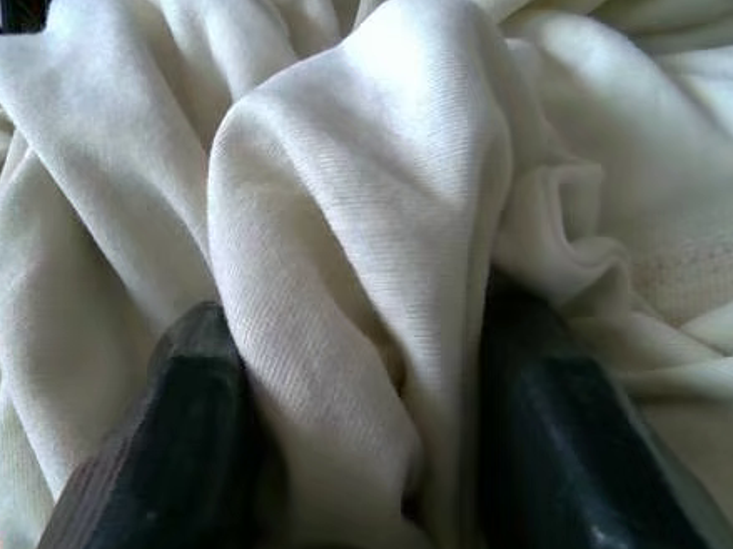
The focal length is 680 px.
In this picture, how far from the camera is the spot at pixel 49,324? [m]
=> Maybe 0.087 meters.
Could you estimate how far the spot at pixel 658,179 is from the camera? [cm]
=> That's 11.0 centimeters.
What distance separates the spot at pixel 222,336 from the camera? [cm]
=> I'd estimate 7.3 centimeters.
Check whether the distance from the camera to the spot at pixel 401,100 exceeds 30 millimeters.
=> Yep.
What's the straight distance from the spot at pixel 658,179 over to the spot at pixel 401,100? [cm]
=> About 5.1 centimeters, straight-line.
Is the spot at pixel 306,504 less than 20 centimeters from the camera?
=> Yep.
